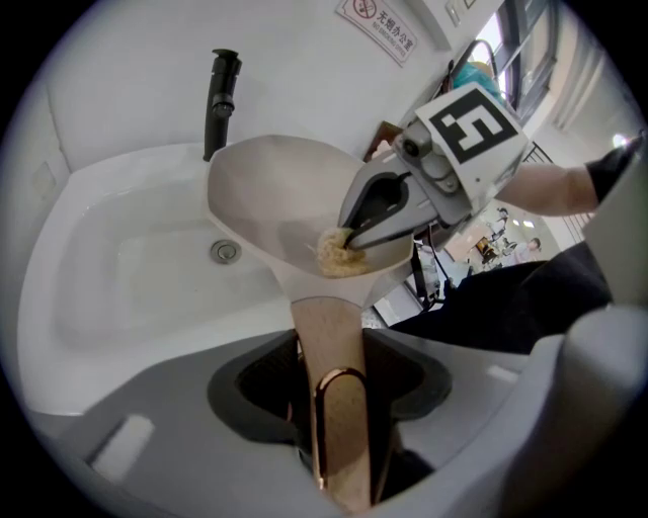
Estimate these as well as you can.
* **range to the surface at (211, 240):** 28 cm.
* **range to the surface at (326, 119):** 34 cm.
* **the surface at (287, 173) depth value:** 28 cm.
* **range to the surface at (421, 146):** 10 cm.
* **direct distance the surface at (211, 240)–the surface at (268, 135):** 24 cm.
